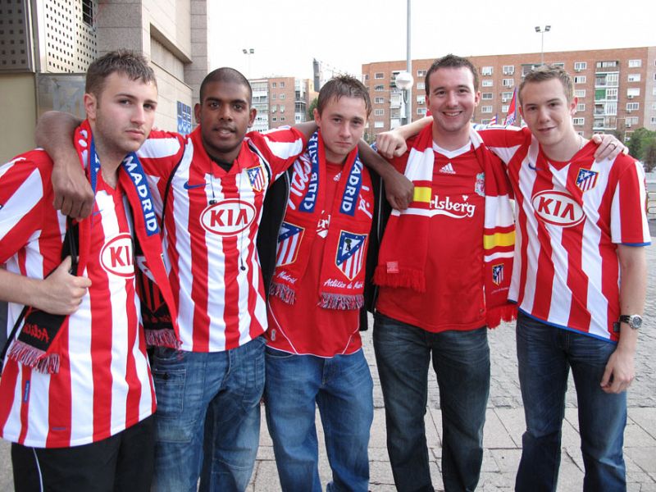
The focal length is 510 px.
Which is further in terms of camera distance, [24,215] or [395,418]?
[395,418]

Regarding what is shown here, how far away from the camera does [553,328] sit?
2.57m

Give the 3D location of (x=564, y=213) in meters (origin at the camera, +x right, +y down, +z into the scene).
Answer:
(1.19, -0.16, 2.56)

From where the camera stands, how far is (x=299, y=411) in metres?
2.57

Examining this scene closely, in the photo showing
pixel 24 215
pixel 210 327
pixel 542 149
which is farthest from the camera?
pixel 542 149

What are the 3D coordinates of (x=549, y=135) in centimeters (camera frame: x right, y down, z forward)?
(111, -55, 257)

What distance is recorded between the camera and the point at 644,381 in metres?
4.81

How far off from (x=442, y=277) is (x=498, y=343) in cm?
385

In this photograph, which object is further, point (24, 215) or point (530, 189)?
point (530, 189)

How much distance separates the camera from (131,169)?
2.10 m

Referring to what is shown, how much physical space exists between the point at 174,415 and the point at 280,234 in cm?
99

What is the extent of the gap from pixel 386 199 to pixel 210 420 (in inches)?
58.1

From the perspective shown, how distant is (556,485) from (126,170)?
2688mm

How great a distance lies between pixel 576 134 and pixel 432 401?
102 inches

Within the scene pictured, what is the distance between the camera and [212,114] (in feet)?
7.70

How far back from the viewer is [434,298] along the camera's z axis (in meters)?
2.70

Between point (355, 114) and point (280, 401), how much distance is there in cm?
150

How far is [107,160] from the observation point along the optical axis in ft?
6.69

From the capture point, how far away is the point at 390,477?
3246 millimetres

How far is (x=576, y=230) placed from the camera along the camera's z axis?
253cm

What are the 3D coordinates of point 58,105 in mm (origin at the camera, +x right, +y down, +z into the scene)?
(-3128, -1633, 5930)

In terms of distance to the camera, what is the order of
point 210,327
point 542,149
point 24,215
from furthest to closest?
1. point 542,149
2. point 210,327
3. point 24,215

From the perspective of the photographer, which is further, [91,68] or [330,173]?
[330,173]
